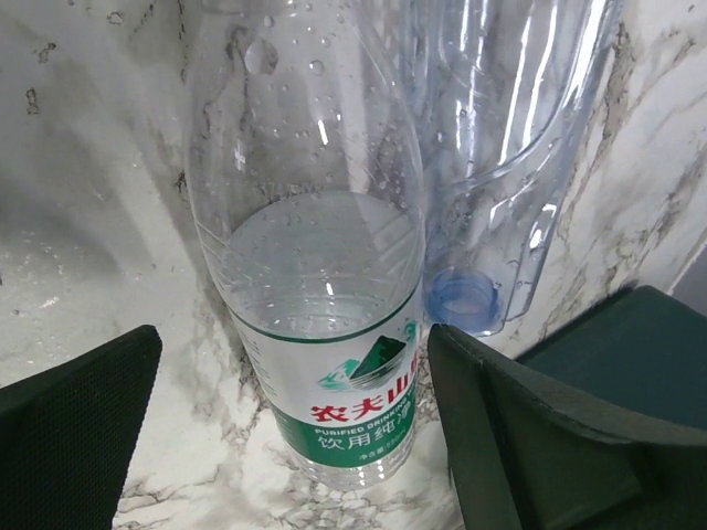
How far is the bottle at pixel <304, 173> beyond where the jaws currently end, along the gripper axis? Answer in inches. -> Something like 2.0 inches.
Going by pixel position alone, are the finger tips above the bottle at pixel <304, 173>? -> No.
